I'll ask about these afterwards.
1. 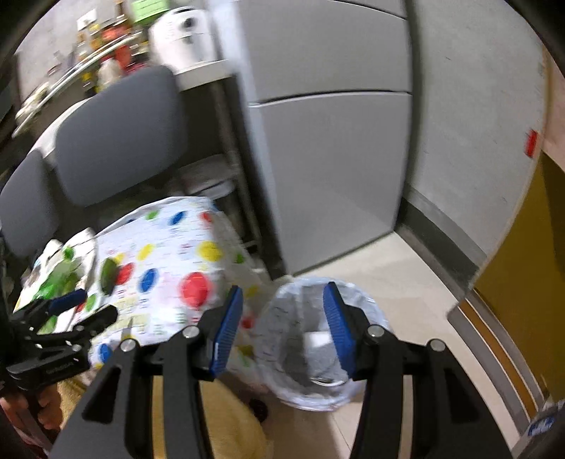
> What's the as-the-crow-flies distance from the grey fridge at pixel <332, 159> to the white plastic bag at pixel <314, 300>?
369 mm.
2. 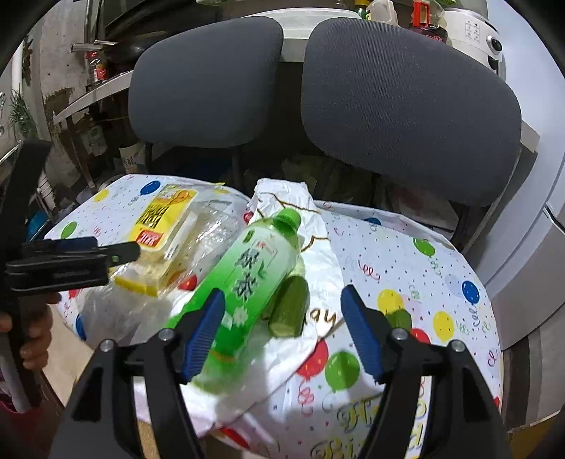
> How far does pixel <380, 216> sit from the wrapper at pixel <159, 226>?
361 mm.
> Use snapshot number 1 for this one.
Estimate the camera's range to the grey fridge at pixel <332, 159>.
554 mm.
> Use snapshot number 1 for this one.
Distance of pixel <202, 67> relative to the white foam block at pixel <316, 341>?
735 mm.
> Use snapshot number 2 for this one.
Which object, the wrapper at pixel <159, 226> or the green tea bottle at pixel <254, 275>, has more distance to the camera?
The wrapper.
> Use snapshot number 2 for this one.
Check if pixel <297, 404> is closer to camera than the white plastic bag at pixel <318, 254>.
Yes.
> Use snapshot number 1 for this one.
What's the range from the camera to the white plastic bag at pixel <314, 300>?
486 mm.
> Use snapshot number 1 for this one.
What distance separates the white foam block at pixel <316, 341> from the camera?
468 mm.
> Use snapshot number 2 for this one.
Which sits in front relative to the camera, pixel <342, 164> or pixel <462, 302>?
Pixel <462, 302>.
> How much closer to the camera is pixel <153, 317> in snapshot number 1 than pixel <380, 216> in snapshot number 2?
144 mm.
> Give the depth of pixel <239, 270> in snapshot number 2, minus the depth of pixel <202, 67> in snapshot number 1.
-225 mm.
